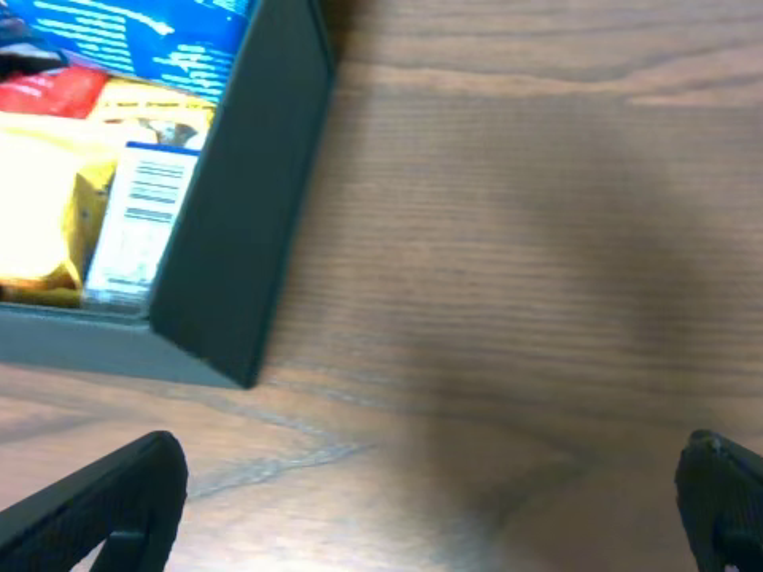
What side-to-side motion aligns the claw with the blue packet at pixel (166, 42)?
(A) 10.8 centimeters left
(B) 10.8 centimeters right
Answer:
A
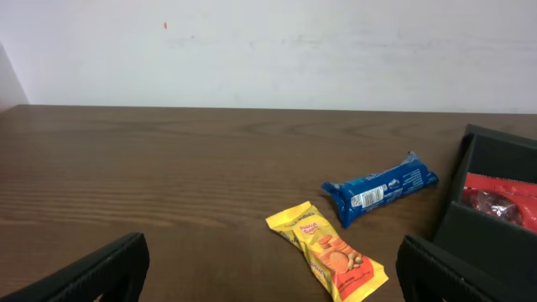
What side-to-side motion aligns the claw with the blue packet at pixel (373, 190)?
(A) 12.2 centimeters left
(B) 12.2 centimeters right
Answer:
B
